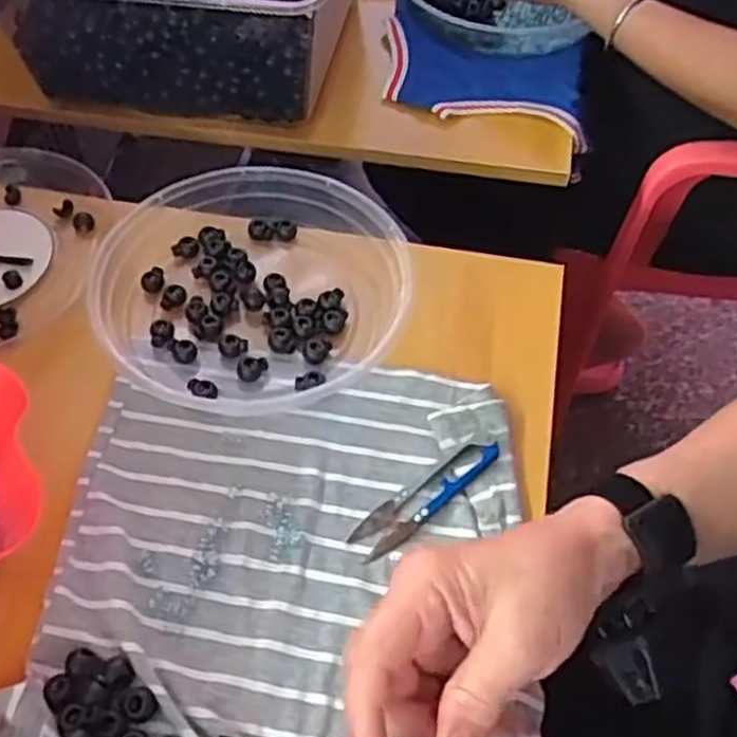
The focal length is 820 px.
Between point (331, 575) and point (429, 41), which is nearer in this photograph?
point (331, 575)

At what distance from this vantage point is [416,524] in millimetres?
463

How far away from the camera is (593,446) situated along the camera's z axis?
1108 millimetres

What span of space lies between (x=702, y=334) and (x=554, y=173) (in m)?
0.653

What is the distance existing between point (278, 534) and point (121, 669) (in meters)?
0.105

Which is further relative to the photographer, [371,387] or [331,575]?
[371,387]

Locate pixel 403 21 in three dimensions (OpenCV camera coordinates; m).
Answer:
(0.034, -0.343, 0.796)

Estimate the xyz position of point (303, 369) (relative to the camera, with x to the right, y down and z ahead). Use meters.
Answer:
(-0.041, 0.000, 0.517)

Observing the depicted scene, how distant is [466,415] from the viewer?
1.630ft

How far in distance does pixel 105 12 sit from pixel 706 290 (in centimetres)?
66.4

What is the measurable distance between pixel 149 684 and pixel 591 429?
0.832m

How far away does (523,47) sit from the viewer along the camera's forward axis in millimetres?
779

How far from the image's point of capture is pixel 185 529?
18.01 inches

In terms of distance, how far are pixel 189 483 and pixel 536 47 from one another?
21.62 inches

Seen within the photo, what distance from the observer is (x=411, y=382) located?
0.517 meters

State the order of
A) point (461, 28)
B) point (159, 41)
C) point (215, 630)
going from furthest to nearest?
point (461, 28) → point (159, 41) → point (215, 630)

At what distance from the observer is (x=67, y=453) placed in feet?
1.597

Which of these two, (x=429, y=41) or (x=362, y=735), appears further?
(x=429, y=41)

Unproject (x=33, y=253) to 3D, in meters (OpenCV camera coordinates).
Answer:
(-0.242, -0.083, 0.573)

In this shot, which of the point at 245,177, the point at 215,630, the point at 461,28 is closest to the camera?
the point at 215,630

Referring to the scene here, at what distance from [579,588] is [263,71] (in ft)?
1.604

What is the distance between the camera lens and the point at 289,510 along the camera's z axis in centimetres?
46.5

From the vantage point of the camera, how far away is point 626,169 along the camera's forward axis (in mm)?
842
